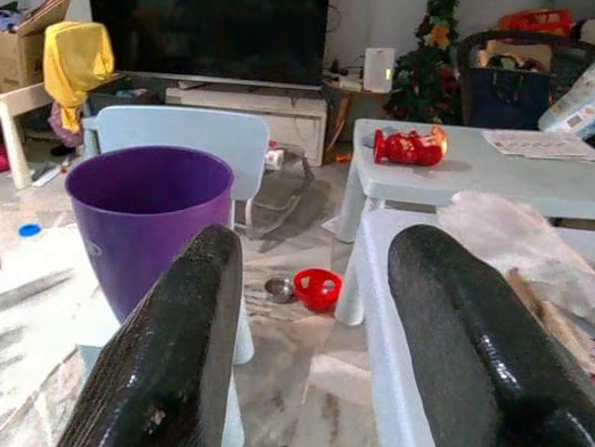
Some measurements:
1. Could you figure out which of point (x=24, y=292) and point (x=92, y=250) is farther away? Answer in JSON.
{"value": "point (x=24, y=292)"}
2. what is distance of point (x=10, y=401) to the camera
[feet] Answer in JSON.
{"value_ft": 3.4}
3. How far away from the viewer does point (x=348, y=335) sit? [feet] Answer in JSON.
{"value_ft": 4.3}
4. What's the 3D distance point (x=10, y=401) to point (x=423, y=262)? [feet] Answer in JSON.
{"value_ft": 4.1}
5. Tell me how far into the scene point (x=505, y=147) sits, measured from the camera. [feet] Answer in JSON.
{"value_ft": 4.6}
